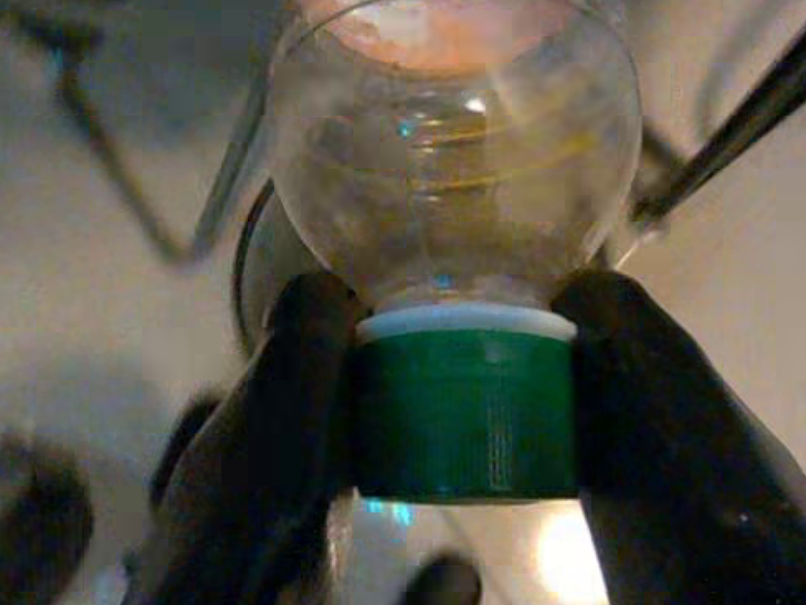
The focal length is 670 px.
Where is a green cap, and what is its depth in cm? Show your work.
Location: (468, 410)
Endpoints: (459, 305), (461, 503)
Apparent span = √((461 − 459)² + (503 − 305)²) = 198 px
Physical span ≈ 2.1 cm
Depth = focal length × physical span / apparent span = 670 × 2.1 / 198 = 7.1 cm
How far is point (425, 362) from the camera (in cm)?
7.4
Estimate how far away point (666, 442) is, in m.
0.06
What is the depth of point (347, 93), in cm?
9.9
